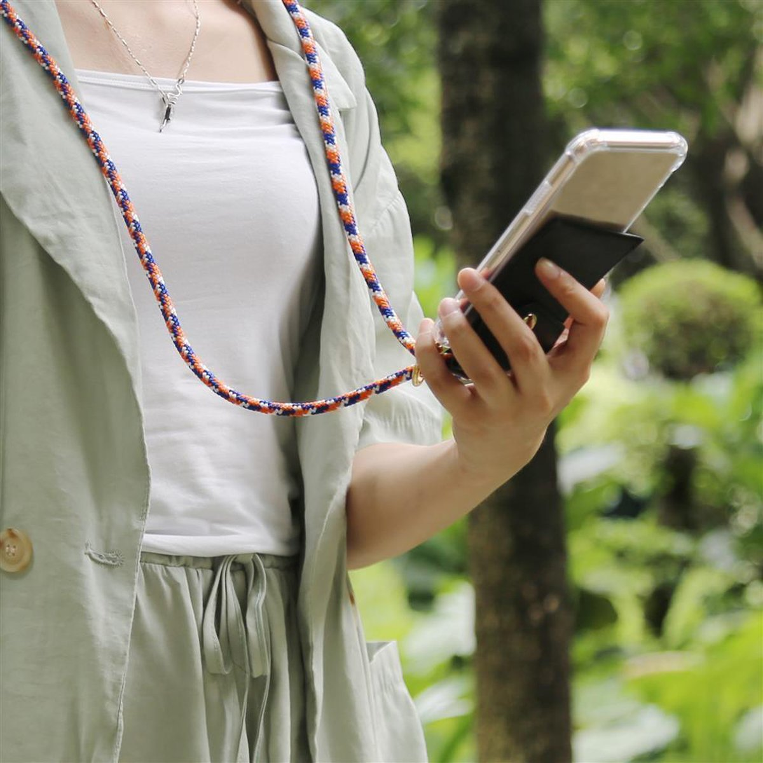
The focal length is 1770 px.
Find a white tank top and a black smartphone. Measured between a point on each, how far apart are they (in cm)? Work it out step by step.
White tank top: pixel (220, 297), depth ≈ 106.8 cm
Black smartphone: pixel (575, 224), depth ≈ 91.2 cm
Offset in the image plane ≈ 19.9 cm
Depth offset = 106.8 - 91.2 = 15.6 cm
Total distance = √(offset in the image plane² + depth offset²) = √(19.9² + 15.6²) = 25.3 cm
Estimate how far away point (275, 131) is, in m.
1.118
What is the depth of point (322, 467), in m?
1.097
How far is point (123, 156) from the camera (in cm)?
102.9
